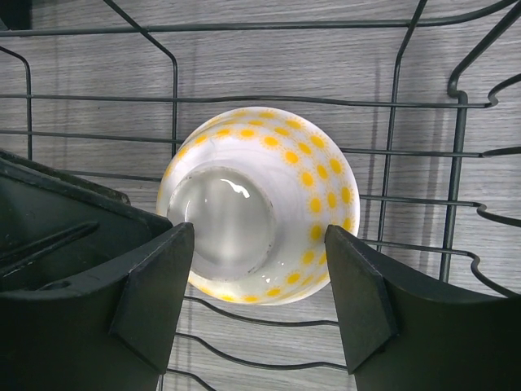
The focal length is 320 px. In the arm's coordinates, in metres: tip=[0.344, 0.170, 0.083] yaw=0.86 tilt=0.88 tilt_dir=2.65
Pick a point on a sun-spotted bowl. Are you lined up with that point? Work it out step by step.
Sun-spotted bowl: at (259, 179)
Spot straight below the gripper: (255, 233)
Gap right in the image ≈ 0.005 m
Gap up in the image ≈ 0.025 m
Image right, in the arm's axes = (cos(yaw), sin(yaw)) = (cos(0.86), sin(0.86)) = (0.652, 0.758)
Image up, in the arm's axes = (-sin(yaw), cos(yaw)) = (-0.758, 0.652)
Move = gap right * image right + gap up * image up = 0.005 * (0.652, 0.758) + 0.025 * (-0.758, 0.652) = (-0.016, 0.020) m
New position = tip + move = (0.344, 0.170) + (-0.016, 0.020) = (0.328, 0.190) m
Length of the move = sqrt((-0.016)^2 + 0.020^2) = 0.026 m
Lined up (within 0.02 m)? 0.026 >= 0.02, so no
